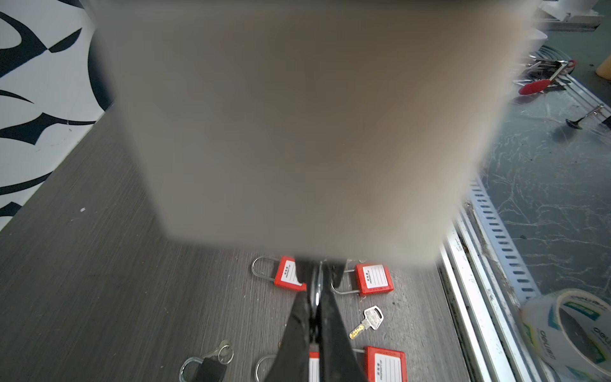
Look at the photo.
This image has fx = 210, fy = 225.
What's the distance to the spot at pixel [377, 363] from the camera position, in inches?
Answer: The spot at pixel [377, 363] sits about 9.8 in away.
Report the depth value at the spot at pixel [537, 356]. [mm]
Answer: Its depth is about 270 mm.
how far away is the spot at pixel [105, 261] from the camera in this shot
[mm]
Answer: Close to 326 mm.
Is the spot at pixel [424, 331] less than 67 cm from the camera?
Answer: Yes.
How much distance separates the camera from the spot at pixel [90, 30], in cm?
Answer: Close to 52.1 cm.
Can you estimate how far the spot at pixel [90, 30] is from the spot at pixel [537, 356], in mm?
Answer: Straight line: 1029 mm.
